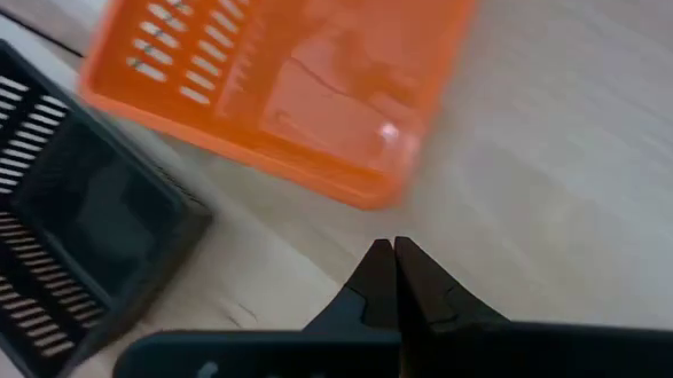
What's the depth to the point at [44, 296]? 8.4in
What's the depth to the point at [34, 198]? 10.0in
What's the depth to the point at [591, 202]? 5.3in
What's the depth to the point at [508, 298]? 5.4in
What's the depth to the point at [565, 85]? 5.5in
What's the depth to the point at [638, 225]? 5.1in
